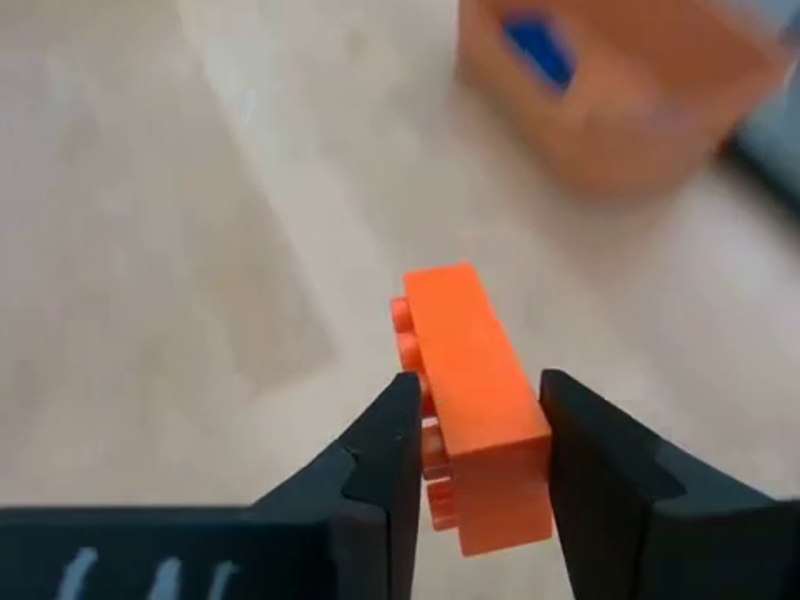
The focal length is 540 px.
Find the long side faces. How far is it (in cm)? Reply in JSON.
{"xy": [510, 437], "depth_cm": 9.0}
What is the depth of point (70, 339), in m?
0.25
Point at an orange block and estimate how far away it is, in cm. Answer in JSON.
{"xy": [459, 340], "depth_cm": 11.2}
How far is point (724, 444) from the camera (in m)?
0.26
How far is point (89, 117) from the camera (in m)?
0.33
